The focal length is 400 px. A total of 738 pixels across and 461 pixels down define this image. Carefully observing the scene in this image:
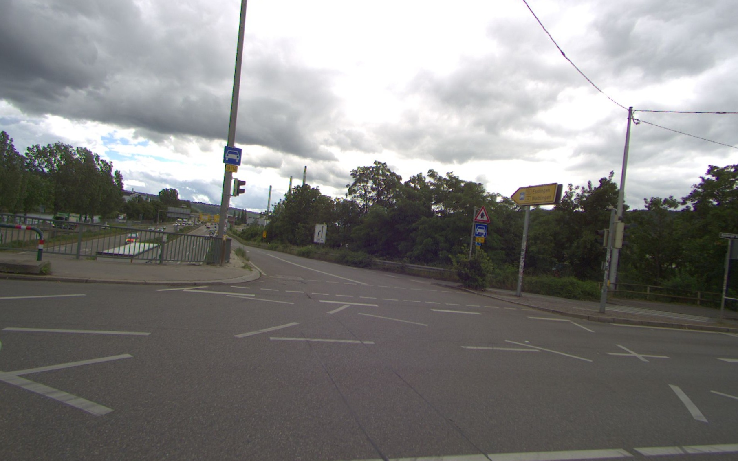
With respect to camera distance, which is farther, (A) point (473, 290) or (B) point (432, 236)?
(B) point (432, 236)

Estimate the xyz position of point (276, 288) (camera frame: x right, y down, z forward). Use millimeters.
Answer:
(-2561, 1562, 11250)

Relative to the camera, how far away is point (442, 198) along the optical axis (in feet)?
107

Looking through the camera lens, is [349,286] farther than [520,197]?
No

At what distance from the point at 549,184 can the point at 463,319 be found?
32.4ft

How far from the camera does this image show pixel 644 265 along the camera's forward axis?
31184mm

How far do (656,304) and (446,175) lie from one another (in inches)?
744

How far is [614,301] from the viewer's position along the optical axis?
22.2 meters

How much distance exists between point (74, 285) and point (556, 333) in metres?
10.2

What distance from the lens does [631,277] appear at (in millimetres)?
26189

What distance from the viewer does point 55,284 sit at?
8070 millimetres

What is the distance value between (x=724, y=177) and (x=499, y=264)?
1372cm

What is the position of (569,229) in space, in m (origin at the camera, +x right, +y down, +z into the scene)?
(14.18, -0.06, 28.07)

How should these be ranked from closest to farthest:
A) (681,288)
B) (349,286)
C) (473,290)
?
1. (349,286)
2. (473,290)
3. (681,288)

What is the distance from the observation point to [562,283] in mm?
23137

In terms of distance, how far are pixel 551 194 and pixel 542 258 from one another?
439 inches

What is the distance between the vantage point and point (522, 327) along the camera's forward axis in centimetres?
918

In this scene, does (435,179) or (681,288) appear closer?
(681,288)

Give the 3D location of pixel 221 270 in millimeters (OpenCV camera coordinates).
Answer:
(-4859, 1264, 13354)

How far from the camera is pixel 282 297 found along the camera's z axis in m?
9.60

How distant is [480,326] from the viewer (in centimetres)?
857

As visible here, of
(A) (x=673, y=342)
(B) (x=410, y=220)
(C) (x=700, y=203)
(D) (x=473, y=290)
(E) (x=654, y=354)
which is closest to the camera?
(E) (x=654, y=354)

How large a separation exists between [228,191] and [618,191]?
79.2 feet
